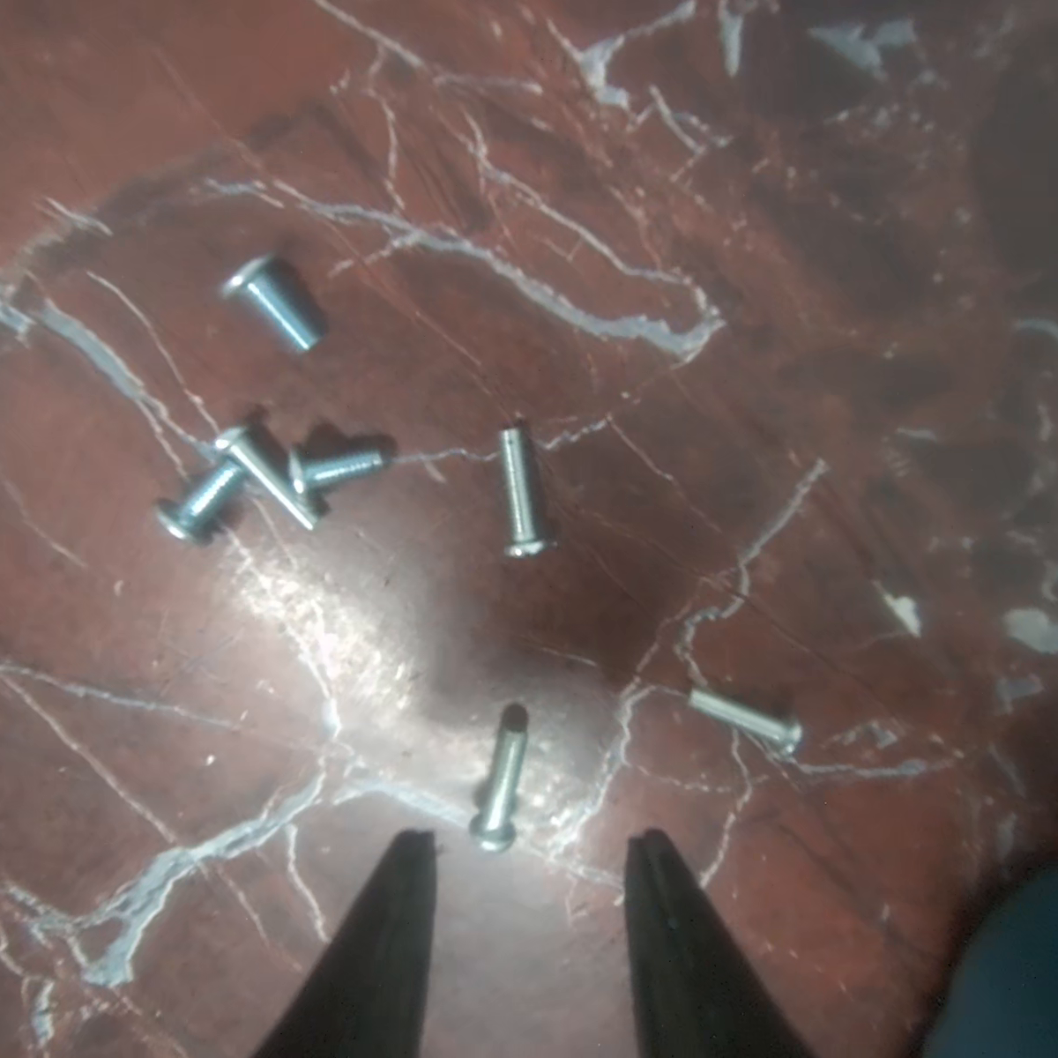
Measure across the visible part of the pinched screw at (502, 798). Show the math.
Physical span ≈ 3.1 cm
Edges: (487, 850), (527, 713)
Apparent span = √((527 − 487)² + (850 − 713)²) = 143 px
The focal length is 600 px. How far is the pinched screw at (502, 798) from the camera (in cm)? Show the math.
Depth = focal length × physical span / apparent span = 600 × 3.1 / 143 = 13.0 cm
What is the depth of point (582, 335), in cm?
10.8
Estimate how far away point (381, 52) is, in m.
0.099
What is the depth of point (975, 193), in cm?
10.3
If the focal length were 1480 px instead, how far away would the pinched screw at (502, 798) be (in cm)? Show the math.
Depth = focal length × physical span / apparent span = 1480 × 3.1 / 143 = 32.1 cm
